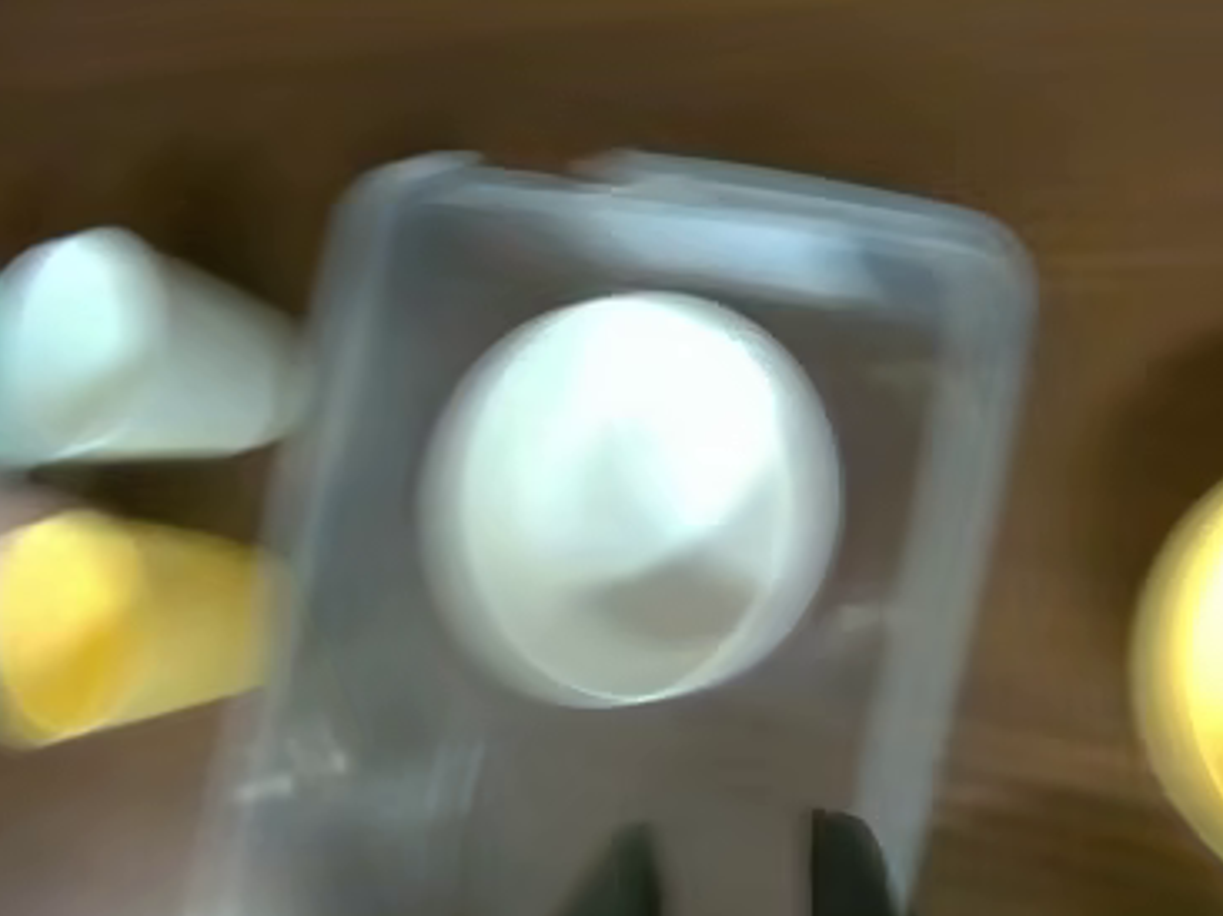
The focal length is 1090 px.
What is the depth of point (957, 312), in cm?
34.5
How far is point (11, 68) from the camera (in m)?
0.535
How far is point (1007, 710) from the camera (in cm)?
32.8
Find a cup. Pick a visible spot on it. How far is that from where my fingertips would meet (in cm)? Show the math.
Where the fingertips would meet: pixel (706, 879), depth ≈ 9.5 cm
Cup: pixel (121, 603), depth ≈ 37.0 cm
Forward = object depth - fingertip depth = 37.0 - 9.5 = 27.5 cm
Right of the fingertips ≈ -20.1 cm
Down from the fingertips ≈ 0.7 cm
Straight-line distance = sqrt(forward^2 + right^2 + down^2) = sqrt(27.5^2 + (-20.1)^2 + 0.7^2) = 34.1 cm
